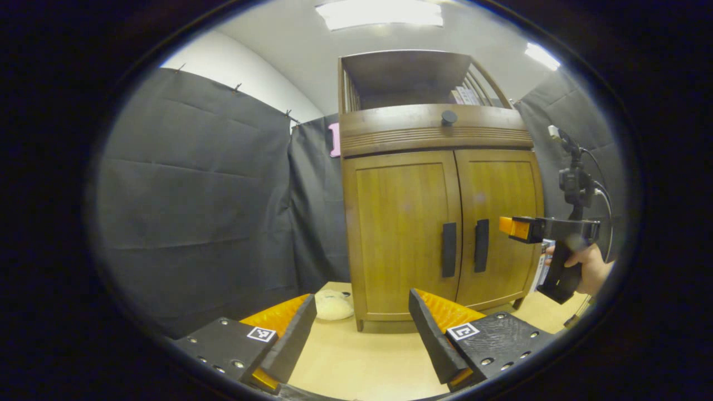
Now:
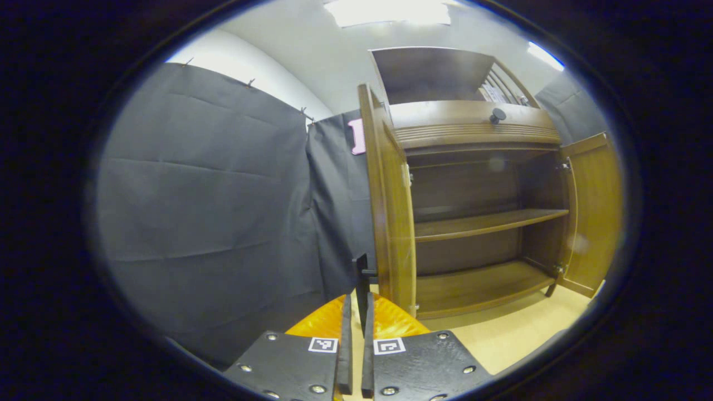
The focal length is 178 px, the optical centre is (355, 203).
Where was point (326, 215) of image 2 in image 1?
[302, 214]
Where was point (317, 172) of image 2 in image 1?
[296, 174]
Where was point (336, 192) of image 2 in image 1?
[314, 193]
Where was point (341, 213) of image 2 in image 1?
[318, 214]
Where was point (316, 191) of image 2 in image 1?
[294, 191]
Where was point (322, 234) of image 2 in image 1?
[300, 234]
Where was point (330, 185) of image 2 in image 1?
[309, 186]
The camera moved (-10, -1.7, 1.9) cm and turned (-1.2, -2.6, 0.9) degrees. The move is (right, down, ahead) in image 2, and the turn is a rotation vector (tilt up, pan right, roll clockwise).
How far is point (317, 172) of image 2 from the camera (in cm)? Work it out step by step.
Same point in image 1: (296, 174)
Lens distortion: small
Without the rotation = (296, 174) rotated by (1.2, 2.6, -0.9) degrees = (304, 171)
Shift in x = 304 − 317 = -13 px
Pixels from centre = 304 − 355 = -51 px
Depth = (focal length × move right − pixels from centre × move ahead) ÷ shift = (178 × (-10) − (-51) × 1.9) ÷ (-13) = (-1780 − (-96.9)) ÷ (-13) = -1683.1 ÷ (-13) = 129.5 cm
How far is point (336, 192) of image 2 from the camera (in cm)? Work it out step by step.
Same point in image 1: (314, 193)
Lens distortion: small
Without the rotation = (314, 193) rotated by (1.2, 2.6, -0.9) degrees = (322, 190)
Shift in x = 322 − 336 = -14 px
Pixels from centre = 322 − 355 = -33 px
Depth = (focal length × move right − pixels from centre × move ahead) ÷ shift = (178 × (-10) − (-33) × 1.9) ÷ (-14) = (-1780 − (-62.7)) ÷ (-14) = -1717.3 ÷ (-14) = 122.7 cm
